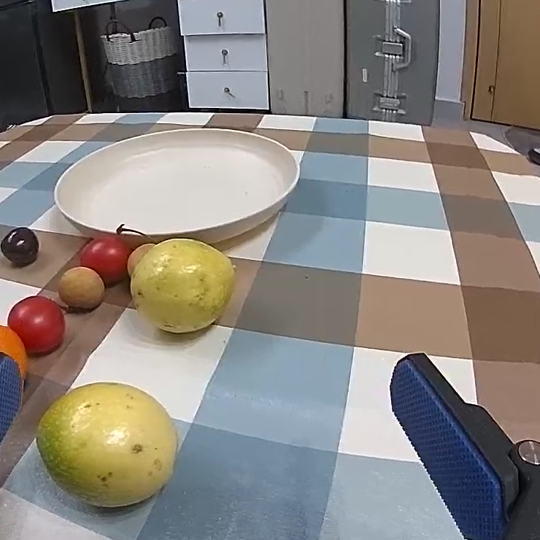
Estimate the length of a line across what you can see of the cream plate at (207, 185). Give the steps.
True span ≈ 20.6 cm
Edge pixels: (62, 175), (291, 191)
Span in pixels = √((291 - 62)² + (191 - 175)²) = 230 px
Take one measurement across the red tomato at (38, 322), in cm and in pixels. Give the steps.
True span ≈ 3.4 cm
Edge pixels: (21, 299), (57, 347)
Span in pixels = √((57 - 21)² + (347 - 299)²) = 60 px
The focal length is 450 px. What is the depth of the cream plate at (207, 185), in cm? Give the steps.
Depth = focal length · true span / span in pixels = 450 · 20.6 / 230 = 40.3 cm
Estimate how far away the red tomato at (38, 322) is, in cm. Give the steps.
Depth = focal length · true span / span in pixels = 450 · 3.4 / 60 = 25.5 cm
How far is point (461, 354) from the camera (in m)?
0.224
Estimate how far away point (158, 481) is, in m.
0.152
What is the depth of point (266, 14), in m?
1.729
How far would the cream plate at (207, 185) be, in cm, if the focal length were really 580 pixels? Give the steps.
Depth = focal length · true span / span in pixels = 580 · 20.6 / 230 = 51.9 cm
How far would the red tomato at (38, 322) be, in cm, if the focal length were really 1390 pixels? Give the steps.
Depth = focal length · true span / span in pixels = 1390 · 3.4 / 60 = 78.8 cm
